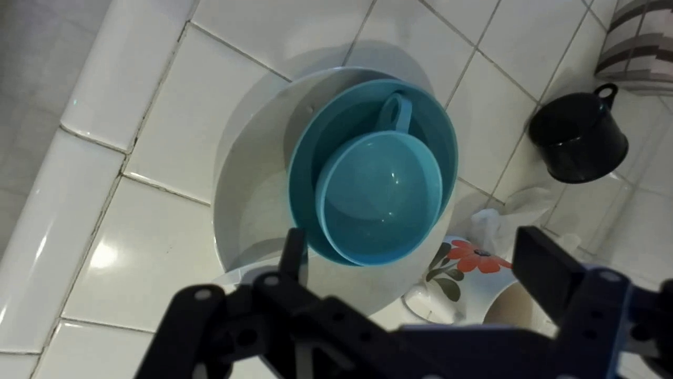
> What's the distance to the pale plate from the camera position in centimeters? Return JSON.
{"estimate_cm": 29.4}
> Can you estimate how far the white tiled counter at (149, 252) is from the blue teacup at (378, 202) in centimeters? Return JSON.
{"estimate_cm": 18.0}
> In the actual world, the blue bowl at (341, 126) is how far from the pale plate at (255, 199) in centimeters? Return JSON.
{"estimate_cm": 8.6}
> What's the distance from my viewpoint to the white tiled counter in centimeters? Return JSON.
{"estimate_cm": 28.6}
> Determine whether the blue teacup is narrower than 4cm. Return JSON.
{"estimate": false}
> Distance of the blue bowl from the lens in centimeters? Return JSON.
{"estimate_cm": 28.5}
